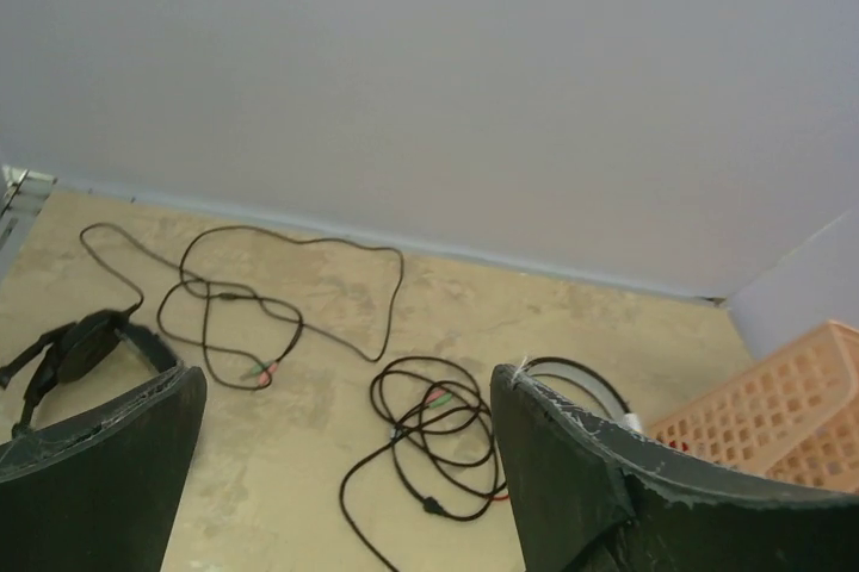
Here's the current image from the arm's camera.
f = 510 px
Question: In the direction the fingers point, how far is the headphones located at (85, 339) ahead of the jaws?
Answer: The headphones located at (85, 339) is 22.1 cm ahead.

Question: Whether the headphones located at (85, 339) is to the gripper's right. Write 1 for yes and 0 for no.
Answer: 0

